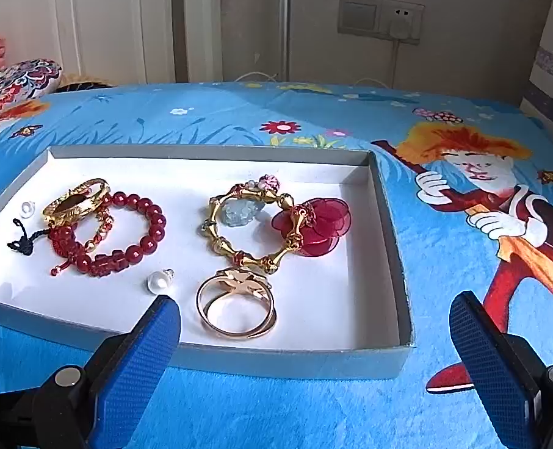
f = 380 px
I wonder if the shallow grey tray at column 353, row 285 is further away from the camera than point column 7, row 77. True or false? False.
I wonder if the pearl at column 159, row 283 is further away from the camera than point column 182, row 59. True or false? False.
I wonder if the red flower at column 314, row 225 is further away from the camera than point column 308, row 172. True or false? False.
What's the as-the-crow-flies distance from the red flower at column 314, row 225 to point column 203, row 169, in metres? 0.115 metres or so.
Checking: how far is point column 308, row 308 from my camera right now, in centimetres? Maybe 20.6 centimetres.
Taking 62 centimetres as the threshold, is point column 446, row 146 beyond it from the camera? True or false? False.
